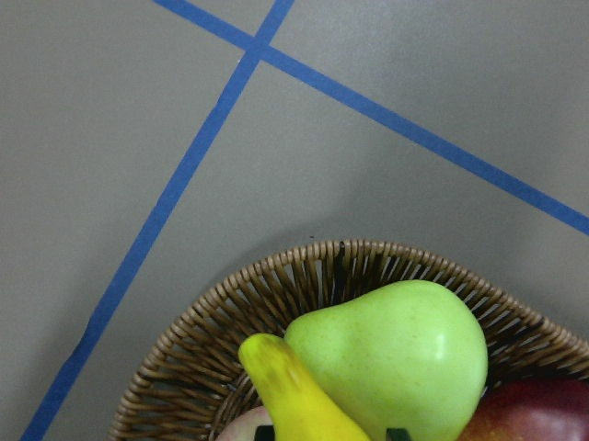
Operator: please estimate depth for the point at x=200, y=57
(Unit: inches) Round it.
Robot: 10 inches
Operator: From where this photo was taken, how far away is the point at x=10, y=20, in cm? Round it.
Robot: 25 centimeters
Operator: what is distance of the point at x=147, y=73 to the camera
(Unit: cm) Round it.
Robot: 25 centimeters
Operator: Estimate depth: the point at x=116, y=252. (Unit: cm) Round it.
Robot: 24 centimeters
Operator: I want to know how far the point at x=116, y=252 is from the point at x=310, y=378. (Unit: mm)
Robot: 145 millimeters
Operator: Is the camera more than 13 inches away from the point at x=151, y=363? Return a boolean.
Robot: false
